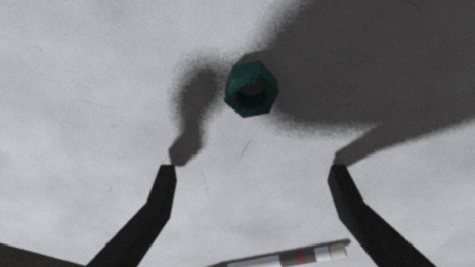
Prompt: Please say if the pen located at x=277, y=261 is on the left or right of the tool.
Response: Looks like right.

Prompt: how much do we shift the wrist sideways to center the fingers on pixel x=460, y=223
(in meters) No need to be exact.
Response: Maybe 0.13 m right.

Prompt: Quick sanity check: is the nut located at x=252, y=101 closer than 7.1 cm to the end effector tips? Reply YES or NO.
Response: YES.

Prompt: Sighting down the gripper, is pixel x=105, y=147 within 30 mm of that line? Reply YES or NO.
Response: NO.

